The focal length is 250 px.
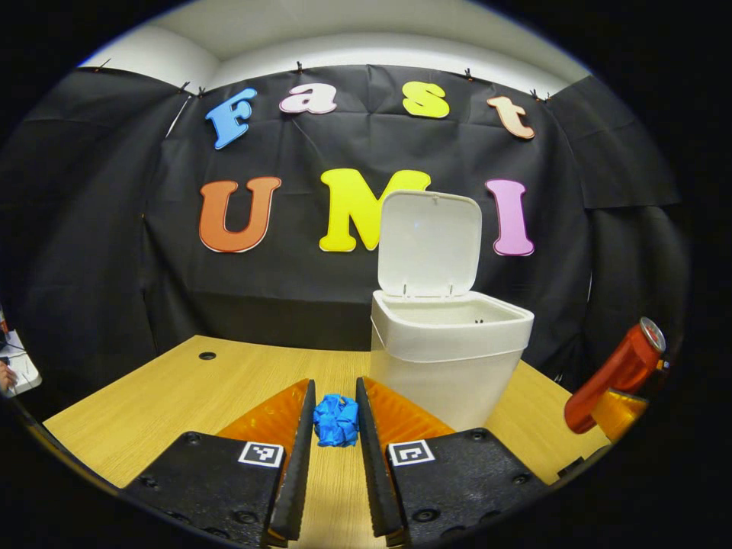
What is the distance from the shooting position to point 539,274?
0.702m

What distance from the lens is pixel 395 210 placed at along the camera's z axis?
384mm

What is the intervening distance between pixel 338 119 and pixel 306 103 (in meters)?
0.159

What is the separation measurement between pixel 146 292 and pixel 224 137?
2.327 ft

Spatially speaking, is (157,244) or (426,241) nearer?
(426,241)

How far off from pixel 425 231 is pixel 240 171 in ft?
2.188

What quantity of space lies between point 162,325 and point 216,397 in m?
0.525

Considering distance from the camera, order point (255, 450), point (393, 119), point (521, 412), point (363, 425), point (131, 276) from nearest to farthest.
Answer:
point (255, 450)
point (363, 425)
point (521, 412)
point (131, 276)
point (393, 119)

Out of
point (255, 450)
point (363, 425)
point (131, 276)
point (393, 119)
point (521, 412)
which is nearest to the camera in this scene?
point (255, 450)

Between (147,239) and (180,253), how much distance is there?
0.164 meters

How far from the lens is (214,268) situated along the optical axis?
26.47 inches

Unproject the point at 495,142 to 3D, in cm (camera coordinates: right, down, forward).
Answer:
(54.7, -61.0, 75.6)

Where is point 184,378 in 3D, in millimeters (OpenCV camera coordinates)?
(-414, 276, 401)

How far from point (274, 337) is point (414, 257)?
539mm

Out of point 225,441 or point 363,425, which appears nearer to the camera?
point 225,441

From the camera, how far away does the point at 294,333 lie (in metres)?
0.711

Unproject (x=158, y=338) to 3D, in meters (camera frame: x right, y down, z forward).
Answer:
(-0.775, 0.275, 0.643)

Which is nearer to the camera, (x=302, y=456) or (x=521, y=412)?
(x=302, y=456)

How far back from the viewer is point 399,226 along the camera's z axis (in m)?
0.390

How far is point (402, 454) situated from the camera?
0.060m

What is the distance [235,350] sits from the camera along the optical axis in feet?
2.023

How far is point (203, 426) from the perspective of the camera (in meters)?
0.273

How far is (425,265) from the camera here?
410mm
